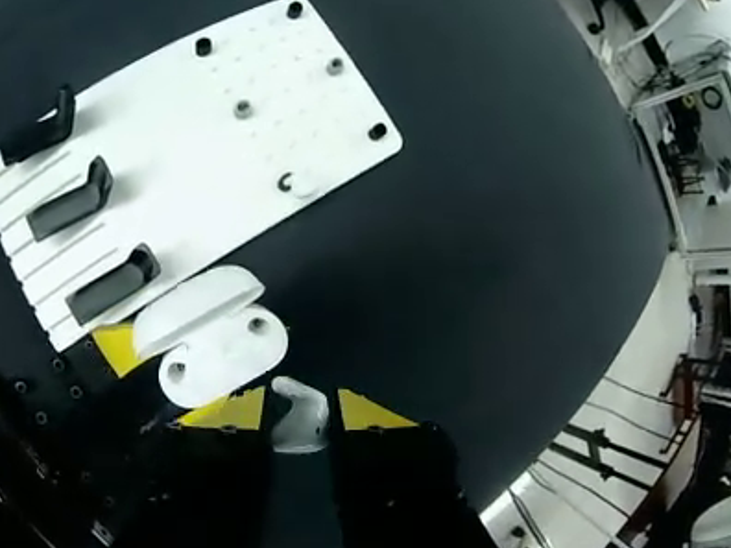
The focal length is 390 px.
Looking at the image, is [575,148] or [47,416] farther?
[575,148]

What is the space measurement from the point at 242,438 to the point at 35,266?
8.55 inches

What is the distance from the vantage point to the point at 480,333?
333 millimetres

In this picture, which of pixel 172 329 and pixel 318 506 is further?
pixel 318 506

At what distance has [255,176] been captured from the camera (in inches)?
9.87

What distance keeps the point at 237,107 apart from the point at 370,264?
148 millimetres

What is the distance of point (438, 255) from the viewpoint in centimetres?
31.3

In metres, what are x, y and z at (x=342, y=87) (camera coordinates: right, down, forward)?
(-0.014, -0.142, 0.272)

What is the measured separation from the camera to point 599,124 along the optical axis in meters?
0.409

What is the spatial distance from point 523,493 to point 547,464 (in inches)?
8.40

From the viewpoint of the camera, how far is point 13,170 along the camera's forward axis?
0.598 feet

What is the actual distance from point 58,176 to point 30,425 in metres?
0.181

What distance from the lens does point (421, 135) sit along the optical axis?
307 millimetres

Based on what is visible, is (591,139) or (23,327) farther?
(591,139)

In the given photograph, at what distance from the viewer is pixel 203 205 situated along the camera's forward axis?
23.8 centimetres

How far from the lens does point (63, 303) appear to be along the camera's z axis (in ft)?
0.666

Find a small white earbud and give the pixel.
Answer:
(292, 425)

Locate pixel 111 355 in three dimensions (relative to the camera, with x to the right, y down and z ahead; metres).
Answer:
(-0.089, 0.031, 0.115)
